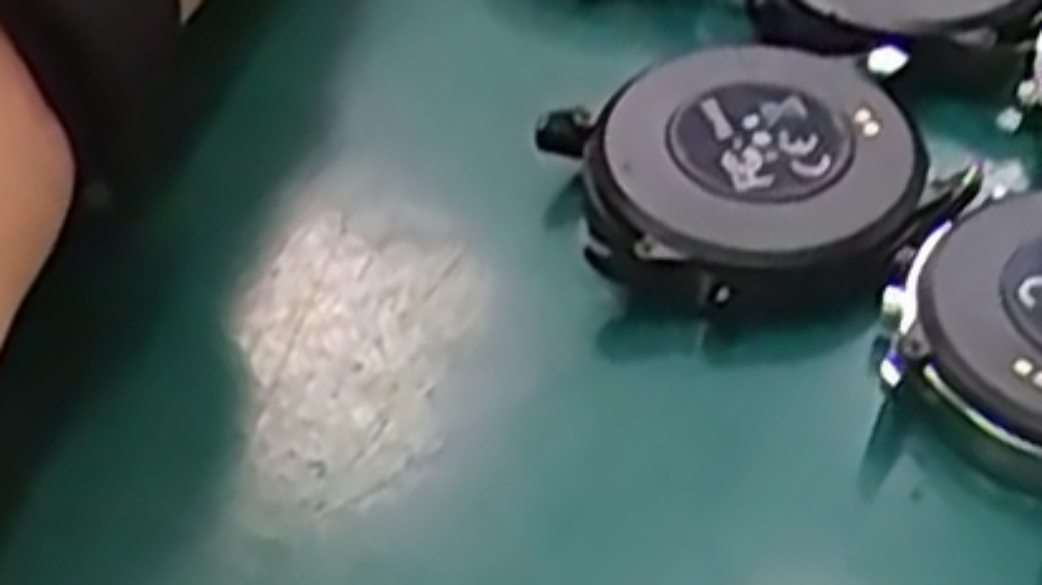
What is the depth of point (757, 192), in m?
0.218
